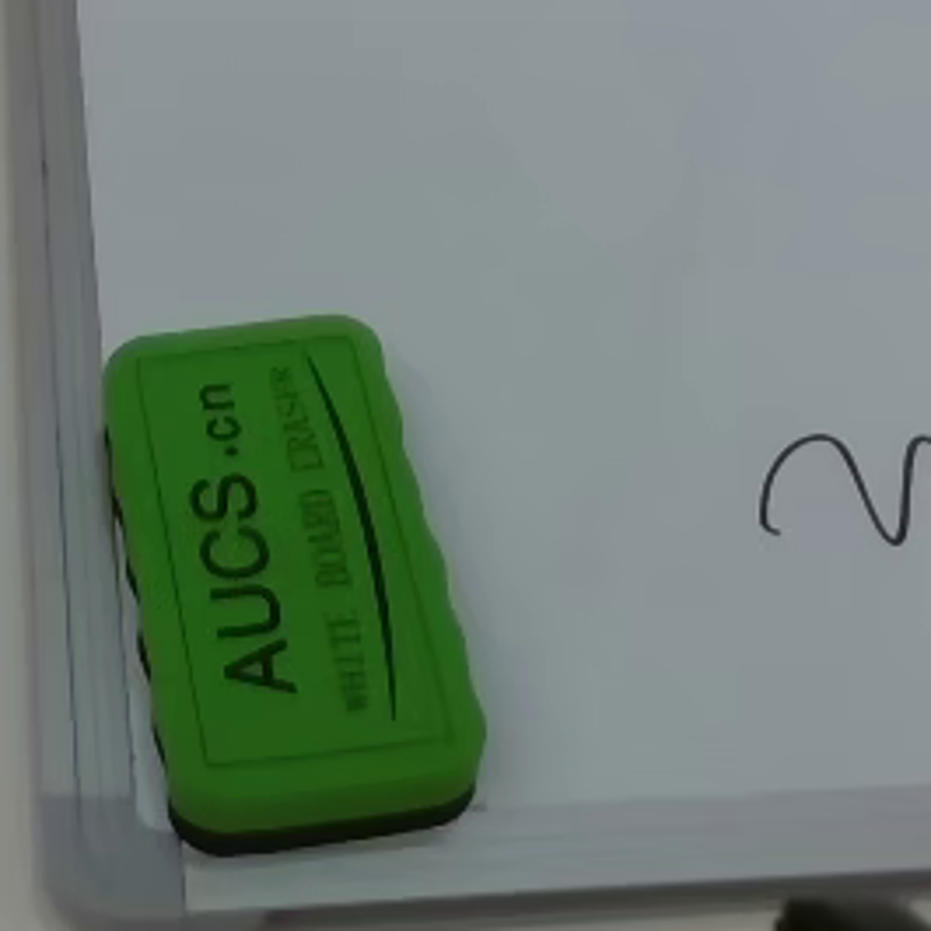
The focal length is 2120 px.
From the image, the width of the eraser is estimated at 6 cm.
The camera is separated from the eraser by 40 cm.
